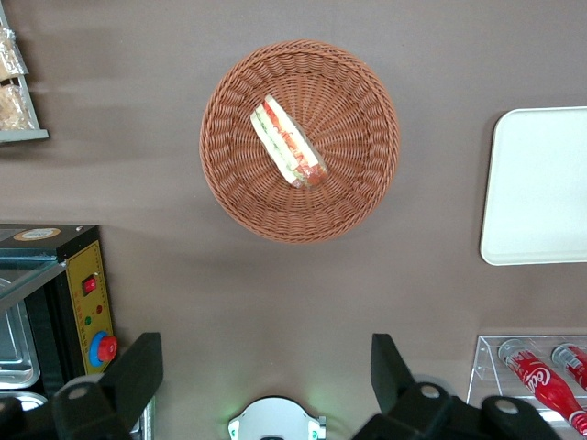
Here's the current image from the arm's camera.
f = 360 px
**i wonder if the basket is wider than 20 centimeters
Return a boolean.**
True

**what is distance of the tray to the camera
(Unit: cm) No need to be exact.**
59

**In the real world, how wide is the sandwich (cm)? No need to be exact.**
5

